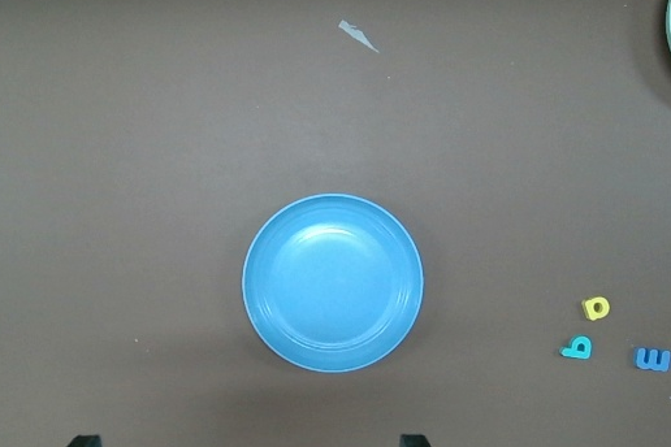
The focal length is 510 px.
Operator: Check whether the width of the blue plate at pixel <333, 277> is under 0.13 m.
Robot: no
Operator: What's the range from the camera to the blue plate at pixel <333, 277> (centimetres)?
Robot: 57.0 cm
